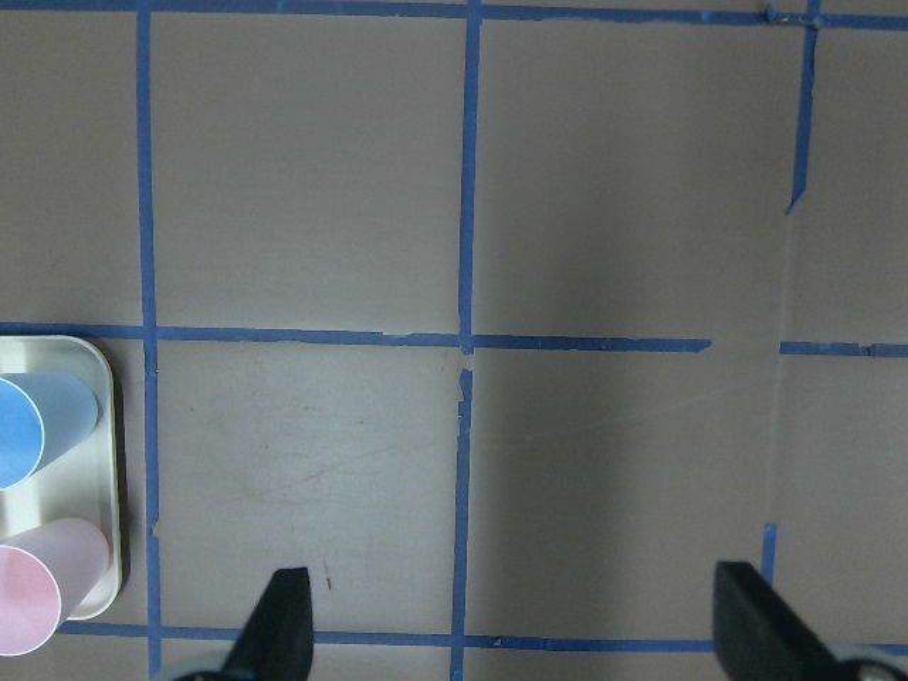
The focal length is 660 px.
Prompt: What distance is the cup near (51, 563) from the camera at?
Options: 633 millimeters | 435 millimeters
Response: 435 millimeters

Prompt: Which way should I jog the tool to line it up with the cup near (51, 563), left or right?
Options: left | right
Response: left

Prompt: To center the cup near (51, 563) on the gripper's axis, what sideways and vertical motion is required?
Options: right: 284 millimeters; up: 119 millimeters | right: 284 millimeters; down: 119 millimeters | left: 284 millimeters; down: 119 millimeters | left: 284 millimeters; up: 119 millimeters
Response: left: 284 millimeters; down: 119 millimeters

